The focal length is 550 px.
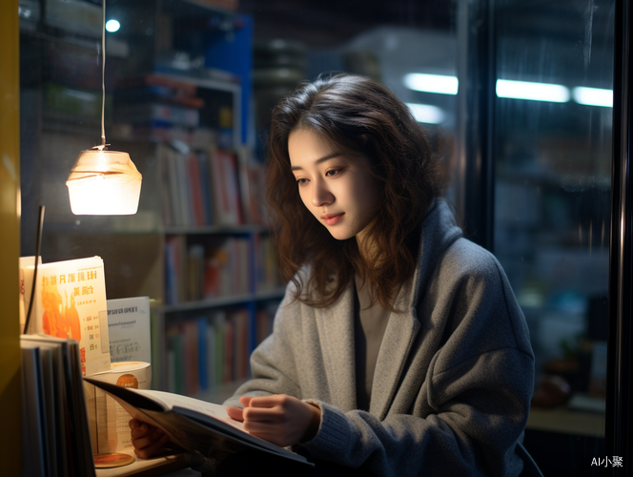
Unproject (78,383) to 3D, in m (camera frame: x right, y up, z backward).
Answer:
(-0.37, -0.22, -0.86)

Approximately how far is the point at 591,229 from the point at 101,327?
1.12m

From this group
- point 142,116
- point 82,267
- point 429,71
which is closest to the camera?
point 82,267

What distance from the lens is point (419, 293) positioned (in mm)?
1161

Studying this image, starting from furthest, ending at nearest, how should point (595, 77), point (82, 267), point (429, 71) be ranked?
point (429, 71) → point (595, 77) → point (82, 267)

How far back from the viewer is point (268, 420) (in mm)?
893

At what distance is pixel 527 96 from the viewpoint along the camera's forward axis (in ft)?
5.65

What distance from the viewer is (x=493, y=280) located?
112 cm

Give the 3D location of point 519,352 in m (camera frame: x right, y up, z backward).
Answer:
(0.40, -0.22, -1.09)

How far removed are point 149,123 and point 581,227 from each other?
1.47 meters

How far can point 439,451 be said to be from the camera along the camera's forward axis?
1047 mm

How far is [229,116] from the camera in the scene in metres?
2.90

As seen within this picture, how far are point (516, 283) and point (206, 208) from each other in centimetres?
165

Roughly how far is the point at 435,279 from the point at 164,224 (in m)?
1.79

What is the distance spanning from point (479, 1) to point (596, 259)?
1025 mm

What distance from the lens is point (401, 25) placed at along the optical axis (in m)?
3.85

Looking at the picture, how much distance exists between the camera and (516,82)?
175 centimetres

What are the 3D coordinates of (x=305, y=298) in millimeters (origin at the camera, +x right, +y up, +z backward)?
(-27, -147, -1367)

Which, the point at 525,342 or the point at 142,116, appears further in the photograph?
the point at 142,116

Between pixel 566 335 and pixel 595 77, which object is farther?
pixel 566 335

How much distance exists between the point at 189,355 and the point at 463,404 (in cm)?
186

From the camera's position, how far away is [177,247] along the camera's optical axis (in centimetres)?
275
